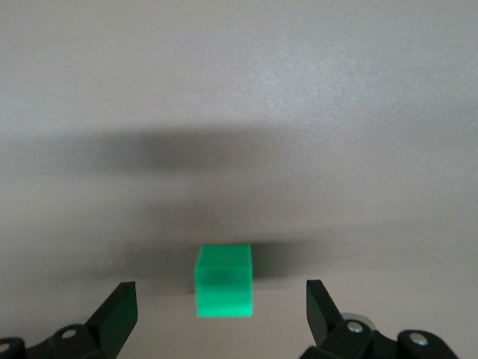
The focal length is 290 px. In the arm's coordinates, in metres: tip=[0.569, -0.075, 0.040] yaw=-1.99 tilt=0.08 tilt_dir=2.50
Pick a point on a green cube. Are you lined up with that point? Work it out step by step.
Green cube: at (223, 280)
Where the gripper would land: (222, 277)
Gap right in the image ≈ 0.001 m
Gap up in the image ≈ -0.002 m
Image right, in the arm's axes = (cos(yaw), sin(yaw)) = (cos(-1.99), sin(-1.99)) = (-0.407, -0.913)
Image up, in the arm's axes = (-sin(yaw), cos(yaw)) = (0.913, -0.407)
Move = gap right · image right + gap up · image up = 0.001 · (-0.407, -0.913) + (-0.002) · (0.913, -0.407) = (-0.002, 0.000) m
New position = tip + move = (0.569, -0.075) + (-0.002, 0.000) = (0.567, -0.075) m
Distance to move = √((-0.002)² + 0.000²) = 0.002 m
Lined up (within 0.02 m)? 0.002 < 0.02, so yes
